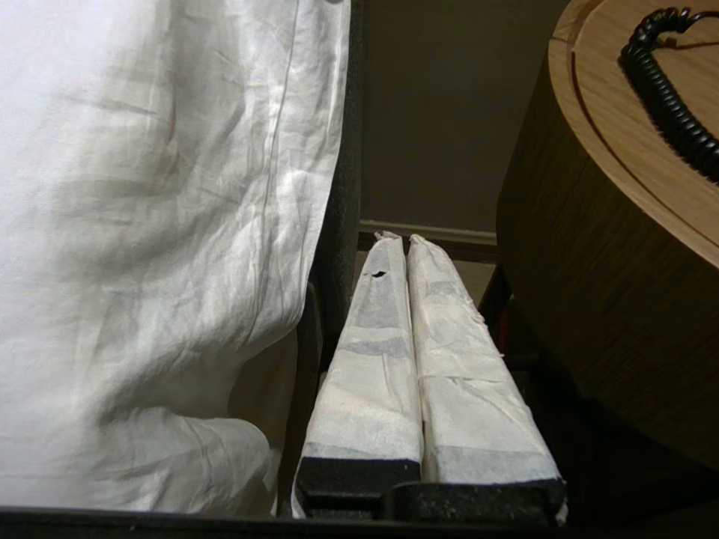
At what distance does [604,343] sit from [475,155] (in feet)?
1.71

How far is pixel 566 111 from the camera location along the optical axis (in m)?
0.29

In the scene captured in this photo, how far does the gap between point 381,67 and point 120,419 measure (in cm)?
58.1

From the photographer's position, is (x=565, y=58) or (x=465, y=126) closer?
(x=565, y=58)

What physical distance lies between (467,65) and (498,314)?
332mm

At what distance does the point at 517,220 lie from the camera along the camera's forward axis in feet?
1.23

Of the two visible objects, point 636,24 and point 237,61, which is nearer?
point 237,61

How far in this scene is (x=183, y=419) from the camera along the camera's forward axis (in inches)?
8.51

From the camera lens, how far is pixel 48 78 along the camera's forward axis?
7.21 inches

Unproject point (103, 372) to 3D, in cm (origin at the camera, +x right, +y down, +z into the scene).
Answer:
(-8.9, 3.6, 16.8)

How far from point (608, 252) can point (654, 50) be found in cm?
16.2

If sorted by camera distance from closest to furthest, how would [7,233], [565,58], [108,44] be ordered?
1. [7,233]
2. [108,44]
3. [565,58]

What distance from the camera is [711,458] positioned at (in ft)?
1.02

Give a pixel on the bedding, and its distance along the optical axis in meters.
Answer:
[88, 225], 0.176 meters

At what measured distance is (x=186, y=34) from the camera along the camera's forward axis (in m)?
0.23

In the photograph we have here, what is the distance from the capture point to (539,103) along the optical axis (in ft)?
1.07

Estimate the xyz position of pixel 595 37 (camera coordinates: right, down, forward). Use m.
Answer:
(0.166, -0.162, 0.339)

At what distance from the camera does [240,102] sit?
0.864 ft
